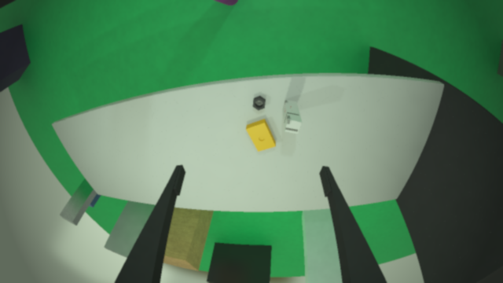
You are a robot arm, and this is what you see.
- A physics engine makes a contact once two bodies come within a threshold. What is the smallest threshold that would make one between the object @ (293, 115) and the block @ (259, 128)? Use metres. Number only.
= 0.056
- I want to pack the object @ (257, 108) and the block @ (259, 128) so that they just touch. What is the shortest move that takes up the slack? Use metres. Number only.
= 0.037
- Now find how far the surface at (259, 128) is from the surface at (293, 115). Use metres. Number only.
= 0.130
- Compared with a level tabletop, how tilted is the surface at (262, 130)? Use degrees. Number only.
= 1
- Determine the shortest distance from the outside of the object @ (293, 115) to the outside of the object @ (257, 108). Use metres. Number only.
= 0.049
